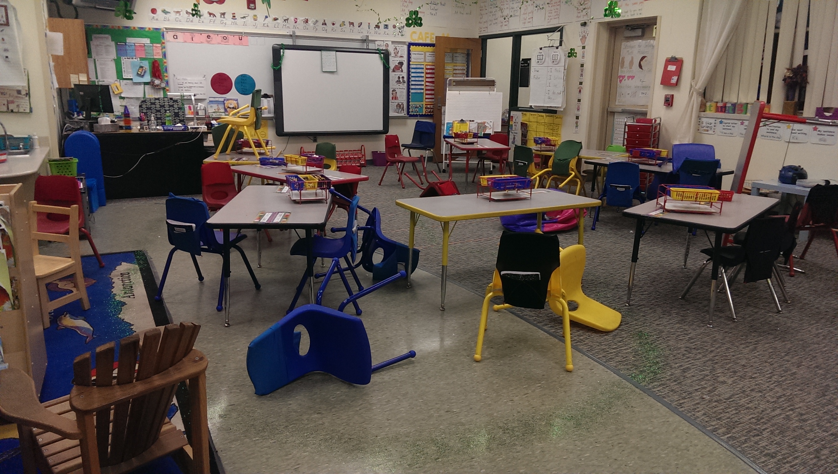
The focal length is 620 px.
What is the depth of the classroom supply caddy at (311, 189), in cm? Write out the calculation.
Edges: (287, 185), (331, 185)
Actual size ≈ 27.8 cm
Size in pixels = 331 − 287 = 44 px
Distance = focal length × actual size ÷ size in pixels = 620 × 27.8 ÷ 44 = 391.7 cm
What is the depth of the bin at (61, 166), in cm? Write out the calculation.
Edges: (49, 165), (77, 167)
Actual size ≈ 23.8 cm
Size in pixels = √((77 − 49)² + (167 − 165)²) = 28 px
Distance = focal length × actual size ÷ size in pixels = 620 × 23.8 ÷ 28 = 527.0 cm
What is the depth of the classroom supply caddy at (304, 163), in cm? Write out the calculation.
Edges: (285, 162), (323, 162)
Actual size ≈ 31.9 cm
Size in pixels = 323 − 285 = 38 px
Distance = focal length × actual size ÷ size in pixels = 620 × 31.9 ÷ 38 = 520.5 cm
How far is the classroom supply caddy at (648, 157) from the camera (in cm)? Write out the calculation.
Edges: (630, 155), (668, 158)
Actual size ≈ 36.7 cm
Size in pixels = √((668 − 630)² + (158 − 155)²) = 38 px
Distance = focal length × actual size ÷ size in pixels = 620 × 36.7 ÷ 38 = 598.8 cm
